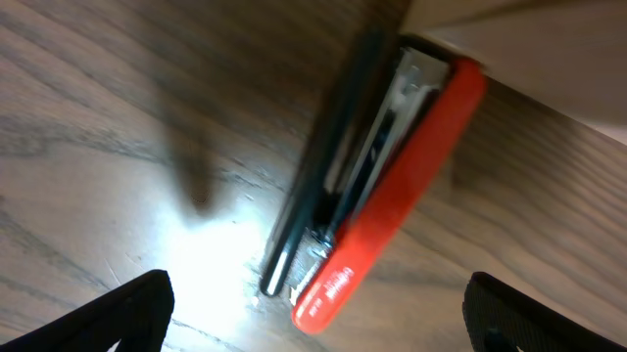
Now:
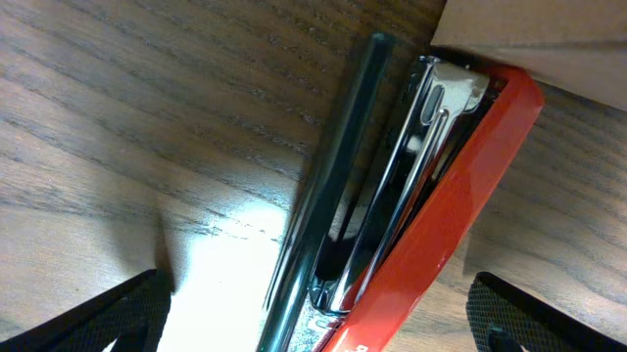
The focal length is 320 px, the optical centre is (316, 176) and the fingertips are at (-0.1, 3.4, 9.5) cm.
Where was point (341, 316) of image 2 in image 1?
[331, 245]
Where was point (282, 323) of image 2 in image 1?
[285, 250]
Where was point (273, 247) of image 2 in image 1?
[280, 195]
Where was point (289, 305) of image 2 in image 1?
[290, 237]
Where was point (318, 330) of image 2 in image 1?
[314, 257]
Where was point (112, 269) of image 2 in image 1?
[145, 205]
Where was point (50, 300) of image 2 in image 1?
[91, 230]
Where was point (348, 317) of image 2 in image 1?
[335, 247]
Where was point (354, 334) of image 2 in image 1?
[340, 259]
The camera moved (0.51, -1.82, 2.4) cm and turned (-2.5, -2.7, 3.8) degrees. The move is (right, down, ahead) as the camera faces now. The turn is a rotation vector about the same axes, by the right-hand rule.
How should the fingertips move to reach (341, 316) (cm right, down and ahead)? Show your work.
In image 1: (331, 245)
Lens distortion: small
Corrected for the turn = (331, 245) rotated by (2.5, 2.7, -3.8) degrees = (350, 229)
Parallax in y = 229 - 316 = -87 px
Pixels from centre = 229 - 176 = 53 px
Depth = (focal length × move down - pixels from centre × move ahead) / parallax = (320 × (-1.82) - 53 × 2.4) / (-87) = (-582.4 - 127.2) / (-87) = -709.6 / (-87) = 8.2 cm
Right of the camera = (x - centre x) × depth / focal length = (341 - 316) × 8.2 / 320 = 0.6 cm
Down from the camera = (y - centre y) × depth / focal length = (316 - 176) × 8.2 / 320 = 3.6 cm
Offset = (right, down, depth) - fingertips = (0.6, 3.6, 8.2) - (-0.1, 3.4, 9.5) = (0.7, 0.2, -1.3) cm
If I closed now, would that point be between the fingertips? yes
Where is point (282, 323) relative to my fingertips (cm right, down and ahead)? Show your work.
In image 1: (285, 250)
Lens distortion: small
Corrected for the turn = (285, 250) rotated by (2.5, 2.7, -3.8) degrees = (305, 237)
Parallax in y = 237 - 323 = -86 px
Pixels from centre = 237 - 176 = 61 px
Depth = (focal length × move down - pixels from centre × move ahead) / parallax = (320 × (-1.82) - 61 × 2.4) / (-86) = (-582.4 - 146.4) / (-86) = -728.8 / (-86) = 8.5 cm
Right of the camera = (x - centre x) × depth / focal length = (282 - 316) × 8.5 / 320 = -0.9 cm
Down from the camera = (y - centre y) × depth / focal length = (323 - 176) × 8.5 / 320 = 3.9 cm
Offset = (right, down, depth) - fingertips = (-0.9, 3.9, 8.5) - (-0.1, 3.4, 9.5) = (-0.8, 0.5, -1.0) cm
If I closed now, would that point be between the fingertips? yes
